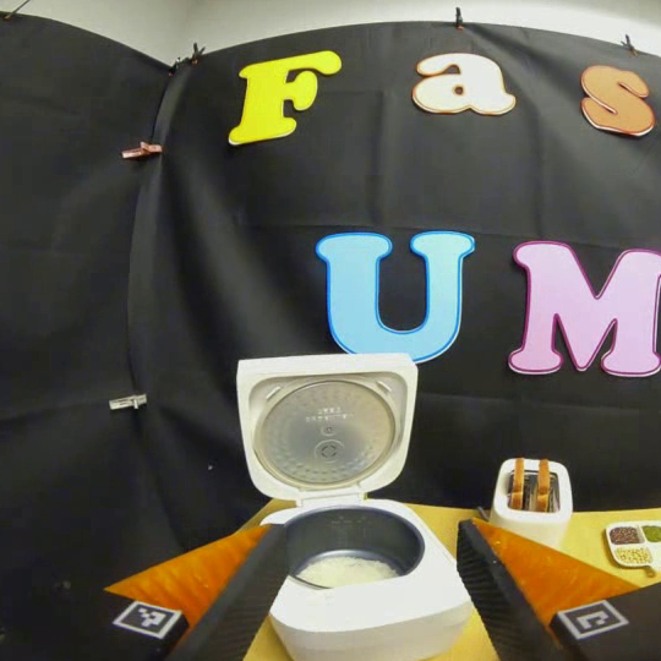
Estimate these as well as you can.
- How about the lid at x=329, y=400, does it exceed 20 centimeters across?
= Yes
- Find the distance between the lid at x=329, y=400 and the camera. Answer in centimetres. No need to be exact. Just the number.
= 51
